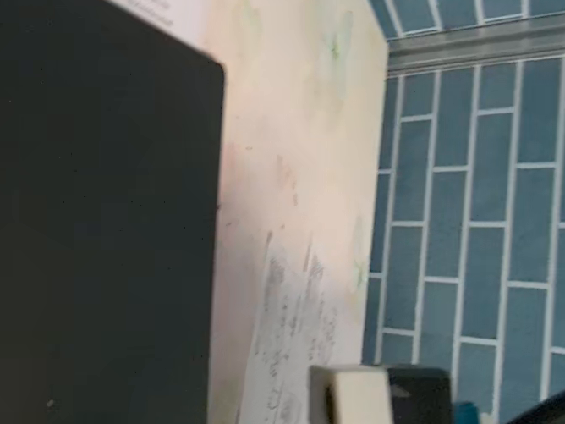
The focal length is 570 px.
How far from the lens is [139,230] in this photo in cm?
25.3

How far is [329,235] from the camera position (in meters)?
0.560

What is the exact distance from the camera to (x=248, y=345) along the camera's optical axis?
15.27 inches

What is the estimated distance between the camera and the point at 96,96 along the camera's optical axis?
0.728ft

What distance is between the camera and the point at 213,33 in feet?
1.065

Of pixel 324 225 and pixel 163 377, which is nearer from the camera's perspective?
pixel 163 377

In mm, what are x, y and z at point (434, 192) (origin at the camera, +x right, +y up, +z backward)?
(172, 18, -790)

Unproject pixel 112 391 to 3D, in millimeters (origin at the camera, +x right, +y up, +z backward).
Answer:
(-73, -74, -234)

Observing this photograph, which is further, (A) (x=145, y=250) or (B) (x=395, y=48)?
(B) (x=395, y=48)

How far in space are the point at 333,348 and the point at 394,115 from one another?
1.137ft

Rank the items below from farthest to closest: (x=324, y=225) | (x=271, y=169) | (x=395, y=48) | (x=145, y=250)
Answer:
1. (x=395, y=48)
2. (x=324, y=225)
3. (x=271, y=169)
4. (x=145, y=250)

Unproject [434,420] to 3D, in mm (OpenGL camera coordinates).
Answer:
(51, -71, -226)

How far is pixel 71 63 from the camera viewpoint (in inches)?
8.11

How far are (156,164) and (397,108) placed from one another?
60.0 centimetres

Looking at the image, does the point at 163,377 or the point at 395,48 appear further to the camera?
the point at 395,48

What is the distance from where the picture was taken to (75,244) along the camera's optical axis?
0.688ft

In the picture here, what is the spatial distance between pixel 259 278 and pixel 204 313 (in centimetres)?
8.7

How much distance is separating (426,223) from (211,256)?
50.3 cm

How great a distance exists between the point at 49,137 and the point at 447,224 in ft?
2.109

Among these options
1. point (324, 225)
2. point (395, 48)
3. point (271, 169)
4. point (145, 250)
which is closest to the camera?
point (145, 250)

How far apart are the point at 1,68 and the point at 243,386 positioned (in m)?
0.265

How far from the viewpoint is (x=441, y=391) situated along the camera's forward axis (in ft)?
0.754

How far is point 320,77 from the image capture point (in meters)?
0.521
